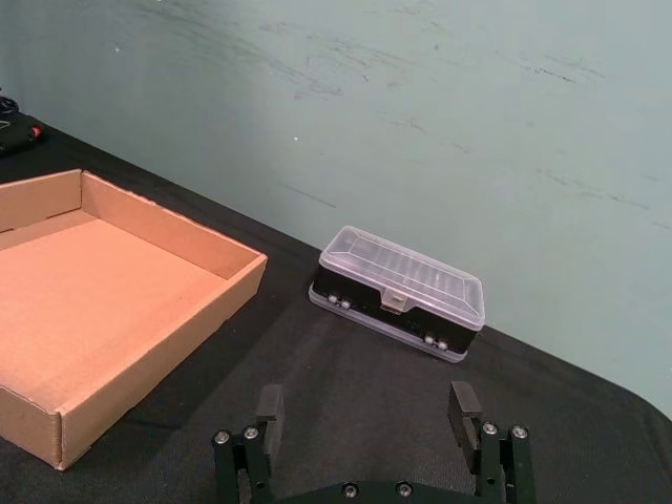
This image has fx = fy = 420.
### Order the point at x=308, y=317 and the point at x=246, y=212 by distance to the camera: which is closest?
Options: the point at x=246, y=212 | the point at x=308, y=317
the point at x=308, y=317

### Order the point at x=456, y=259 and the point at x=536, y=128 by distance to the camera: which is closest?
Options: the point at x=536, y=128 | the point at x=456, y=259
the point at x=536, y=128

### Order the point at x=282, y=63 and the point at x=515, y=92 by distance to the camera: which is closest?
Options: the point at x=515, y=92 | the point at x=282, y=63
the point at x=515, y=92

